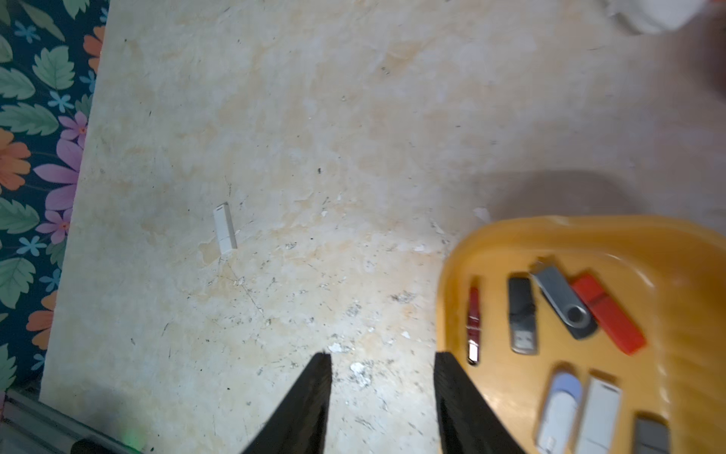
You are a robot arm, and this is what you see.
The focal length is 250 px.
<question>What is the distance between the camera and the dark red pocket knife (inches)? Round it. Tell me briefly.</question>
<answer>Looks like 8 inches.</answer>
